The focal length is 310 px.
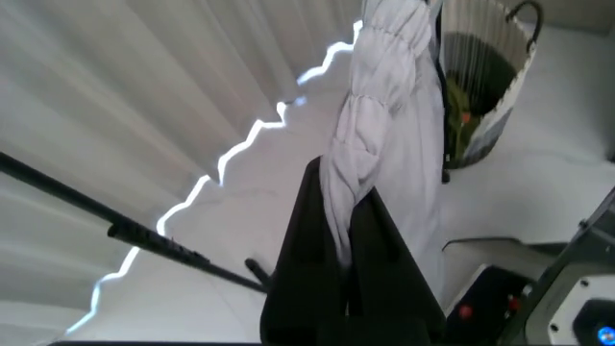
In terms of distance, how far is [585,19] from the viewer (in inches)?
50.25

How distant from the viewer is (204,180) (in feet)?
4.971

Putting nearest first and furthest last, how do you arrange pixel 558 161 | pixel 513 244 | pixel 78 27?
1. pixel 513 244
2. pixel 78 27
3. pixel 558 161

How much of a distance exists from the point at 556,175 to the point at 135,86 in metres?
1.506

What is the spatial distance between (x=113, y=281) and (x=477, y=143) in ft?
5.213

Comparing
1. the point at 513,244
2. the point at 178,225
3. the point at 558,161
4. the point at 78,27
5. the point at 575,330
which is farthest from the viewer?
the point at 178,225

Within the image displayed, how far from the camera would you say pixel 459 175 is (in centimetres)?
116.8

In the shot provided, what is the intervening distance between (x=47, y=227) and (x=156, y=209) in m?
0.400

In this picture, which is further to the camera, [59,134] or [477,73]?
[477,73]

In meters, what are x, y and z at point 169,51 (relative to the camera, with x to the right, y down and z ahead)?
(-0.484, -0.442, 1.113)

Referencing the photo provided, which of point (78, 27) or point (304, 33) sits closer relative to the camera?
point (78, 27)

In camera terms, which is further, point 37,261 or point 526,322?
point 37,261

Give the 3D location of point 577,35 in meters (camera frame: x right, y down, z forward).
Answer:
(1.157, -0.593, 1.312)

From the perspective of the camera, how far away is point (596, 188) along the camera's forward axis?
3.320 feet

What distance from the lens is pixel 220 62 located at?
127.2 cm

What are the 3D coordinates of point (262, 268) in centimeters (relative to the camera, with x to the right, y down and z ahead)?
(-16.5, 37.1, 123.0)

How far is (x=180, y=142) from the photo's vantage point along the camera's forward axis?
1.324m

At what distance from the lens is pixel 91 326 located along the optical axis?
1.332 metres

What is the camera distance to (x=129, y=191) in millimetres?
1289

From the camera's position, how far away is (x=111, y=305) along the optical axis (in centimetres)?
135.5

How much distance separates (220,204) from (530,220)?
1214mm

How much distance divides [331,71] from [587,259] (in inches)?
57.60

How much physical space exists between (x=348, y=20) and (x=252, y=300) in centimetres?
144.0
